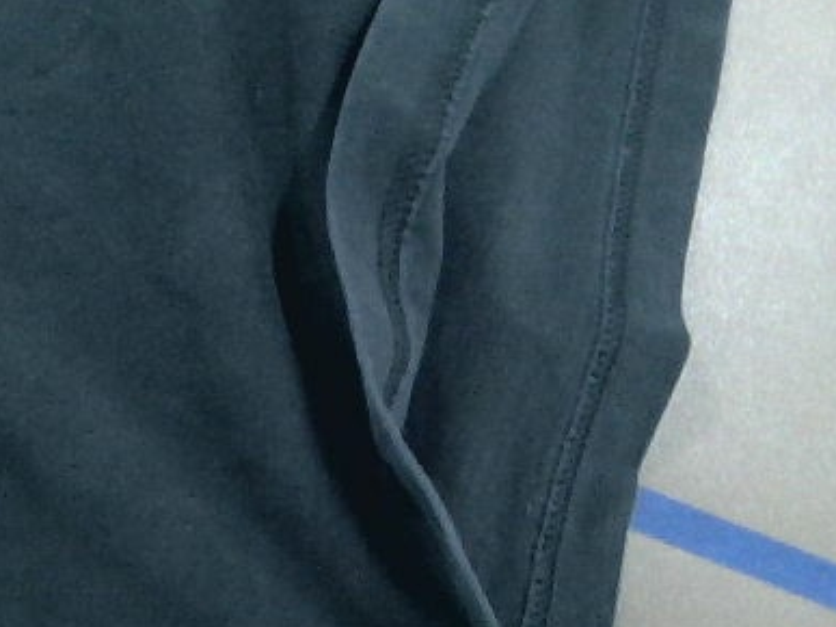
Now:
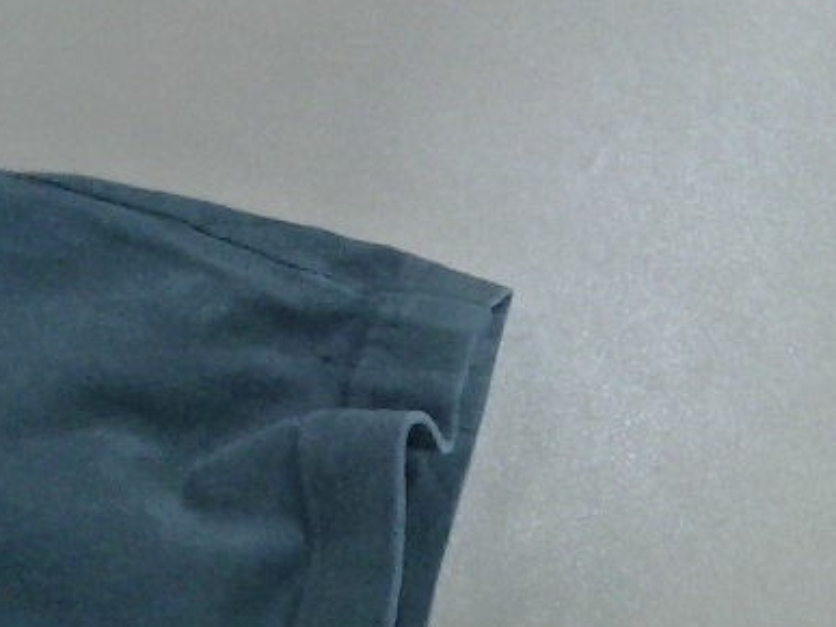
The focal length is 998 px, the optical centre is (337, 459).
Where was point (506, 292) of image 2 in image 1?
out of view
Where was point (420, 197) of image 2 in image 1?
out of view
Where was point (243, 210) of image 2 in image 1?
out of view
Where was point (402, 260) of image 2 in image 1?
out of view
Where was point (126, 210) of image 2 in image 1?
out of view
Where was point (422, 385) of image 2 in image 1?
out of view
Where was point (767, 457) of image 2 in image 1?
out of view
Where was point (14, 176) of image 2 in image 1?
out of view
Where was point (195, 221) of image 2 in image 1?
out of view
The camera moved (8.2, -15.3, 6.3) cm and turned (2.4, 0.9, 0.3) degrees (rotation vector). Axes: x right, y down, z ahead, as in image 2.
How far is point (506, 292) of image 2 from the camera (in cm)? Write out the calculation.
In image 1: out of view, so can't triangulate
Estimated depth ≈ 20.7 cm
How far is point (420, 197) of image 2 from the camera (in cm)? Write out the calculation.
In image 1: out of view, so can't triangulate
Estimated depth ≈ 21.4 cm
